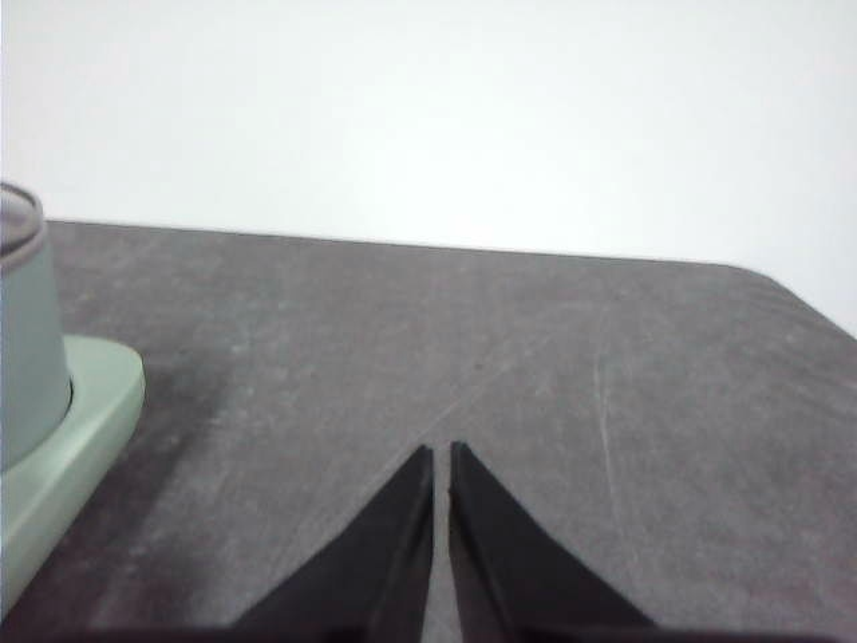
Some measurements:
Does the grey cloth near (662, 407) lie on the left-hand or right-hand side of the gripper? Right
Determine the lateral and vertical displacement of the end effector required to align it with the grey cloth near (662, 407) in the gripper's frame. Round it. 6in to the right; 6in down
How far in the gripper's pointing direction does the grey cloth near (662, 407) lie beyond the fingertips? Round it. Approx. 11in
